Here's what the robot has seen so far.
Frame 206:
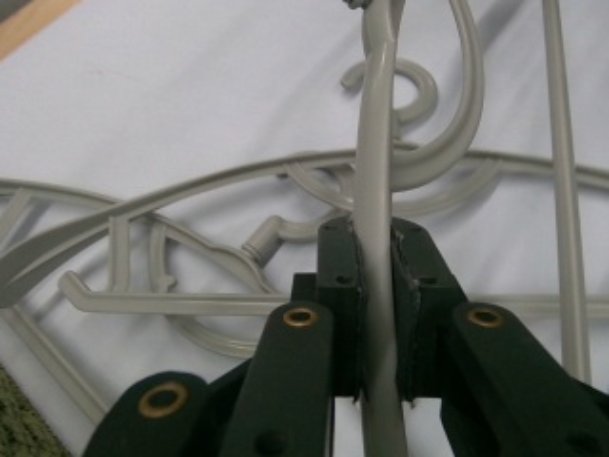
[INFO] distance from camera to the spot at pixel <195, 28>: 13.5 inches
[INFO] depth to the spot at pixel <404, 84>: 10.9 inches
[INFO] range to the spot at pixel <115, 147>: 11.6 inches
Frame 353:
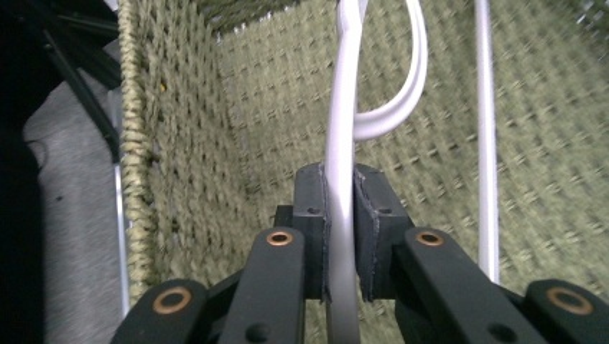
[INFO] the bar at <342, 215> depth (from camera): 3.6 inches
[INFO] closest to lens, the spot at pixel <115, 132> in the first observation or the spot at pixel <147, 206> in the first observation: The spot at pixel <147, 206> in the first observation
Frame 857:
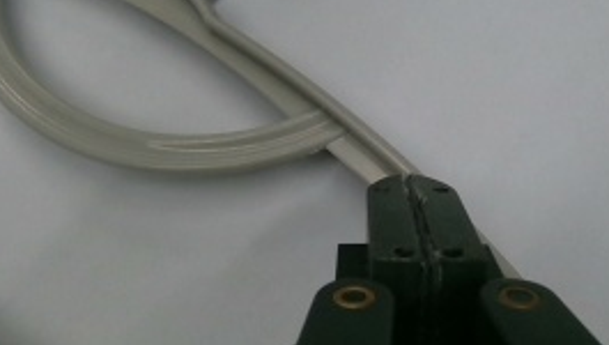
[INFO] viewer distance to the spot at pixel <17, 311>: 4.1 inches
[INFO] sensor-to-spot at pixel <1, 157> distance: 5.0 inches
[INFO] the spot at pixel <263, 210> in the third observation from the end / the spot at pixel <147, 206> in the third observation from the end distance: 2.6 inches
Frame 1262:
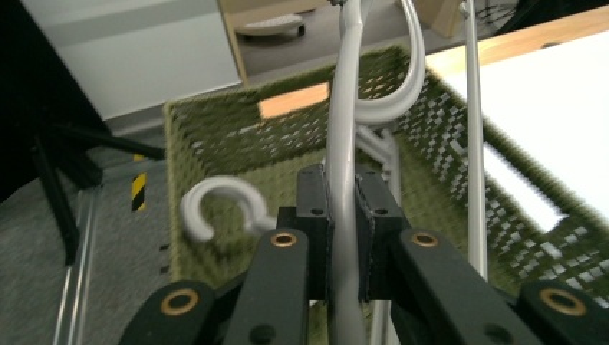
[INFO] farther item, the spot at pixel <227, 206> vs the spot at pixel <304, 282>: The spot at pixel <227, 206>
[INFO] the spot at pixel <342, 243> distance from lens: 3.4 inches
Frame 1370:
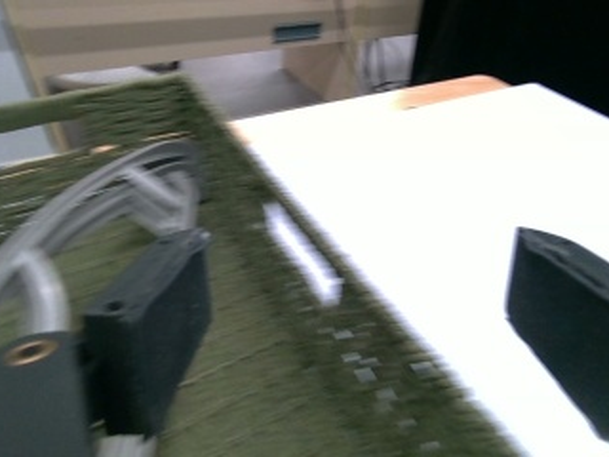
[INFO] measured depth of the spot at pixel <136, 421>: 2.6 inches
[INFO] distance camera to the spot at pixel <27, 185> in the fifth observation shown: 12.3 inches
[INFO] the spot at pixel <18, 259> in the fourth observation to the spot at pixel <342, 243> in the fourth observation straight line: 54.0 inches
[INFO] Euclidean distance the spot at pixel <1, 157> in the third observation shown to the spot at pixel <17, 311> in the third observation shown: 1.7 inches
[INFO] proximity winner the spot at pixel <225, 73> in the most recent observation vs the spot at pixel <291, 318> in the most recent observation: The spot at pixel <291, 318> in the most recent observation
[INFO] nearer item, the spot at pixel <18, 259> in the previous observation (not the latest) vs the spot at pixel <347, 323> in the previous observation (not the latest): The spot at pixel <347, 323> in the previous observation (not the latest)
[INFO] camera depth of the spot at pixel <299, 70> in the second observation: 9.6 inches
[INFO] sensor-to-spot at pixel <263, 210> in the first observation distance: 9.8 inches
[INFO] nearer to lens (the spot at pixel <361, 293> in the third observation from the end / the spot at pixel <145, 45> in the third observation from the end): The spot at pixel <361, 293> in the third observation from the end
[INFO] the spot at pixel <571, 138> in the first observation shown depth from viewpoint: 9.0 inches
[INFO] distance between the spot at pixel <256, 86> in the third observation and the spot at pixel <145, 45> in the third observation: 1.4 inches
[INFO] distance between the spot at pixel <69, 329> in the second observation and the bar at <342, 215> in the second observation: 44.1 inches
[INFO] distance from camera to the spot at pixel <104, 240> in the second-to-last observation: 41.4 inches
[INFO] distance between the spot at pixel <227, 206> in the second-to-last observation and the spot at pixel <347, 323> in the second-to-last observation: 11.5 inches
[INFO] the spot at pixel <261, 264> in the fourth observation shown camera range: 2.5 inches
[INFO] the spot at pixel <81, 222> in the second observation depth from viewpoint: 38.9 inches
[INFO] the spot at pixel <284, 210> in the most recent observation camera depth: 8.7 inches
